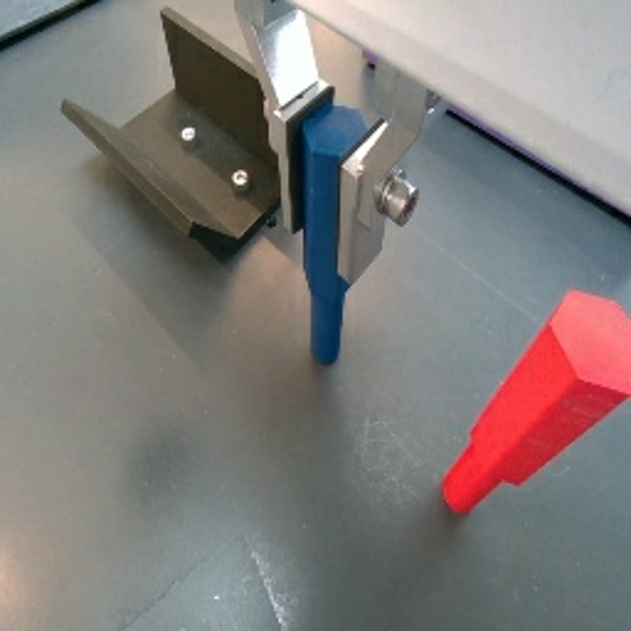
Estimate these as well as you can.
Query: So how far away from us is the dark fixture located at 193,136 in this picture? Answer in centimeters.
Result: about 25.7 cm
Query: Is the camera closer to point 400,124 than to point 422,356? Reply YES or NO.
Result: YES
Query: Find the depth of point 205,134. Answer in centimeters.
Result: about 26.7 cm
